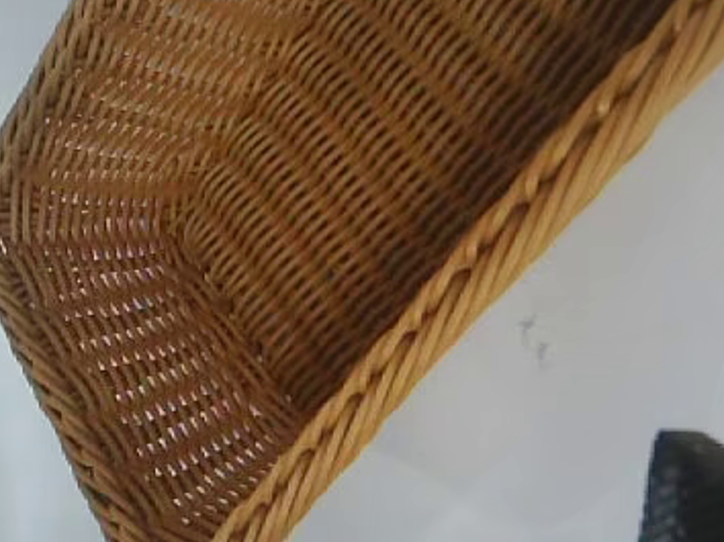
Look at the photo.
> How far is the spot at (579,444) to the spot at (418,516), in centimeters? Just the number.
6.6
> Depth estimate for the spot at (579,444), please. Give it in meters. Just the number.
0.327
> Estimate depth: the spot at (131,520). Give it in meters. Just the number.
0.330
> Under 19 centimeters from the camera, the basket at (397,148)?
No
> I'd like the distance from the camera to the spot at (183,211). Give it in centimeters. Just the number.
42.9
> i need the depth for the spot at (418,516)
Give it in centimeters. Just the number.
36.2
